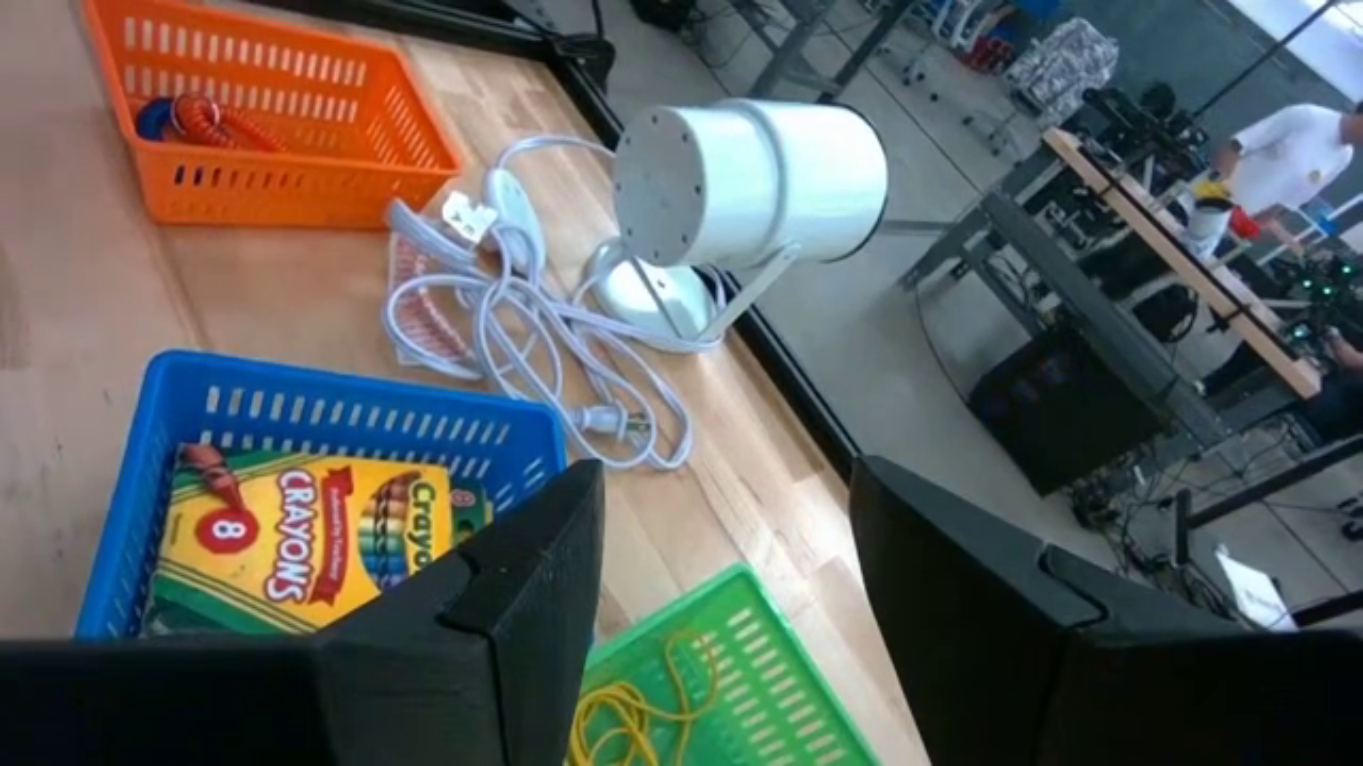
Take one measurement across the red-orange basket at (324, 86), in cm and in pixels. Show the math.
Physical size ≈ 14.9 cm
Edges: (115, 111), (430, 117)
Size in pixels = √((430 − 115)² + (117 − 111)²) = 315 px
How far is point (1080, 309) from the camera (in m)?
2.446
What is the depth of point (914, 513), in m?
0.085
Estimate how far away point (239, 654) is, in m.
0.035
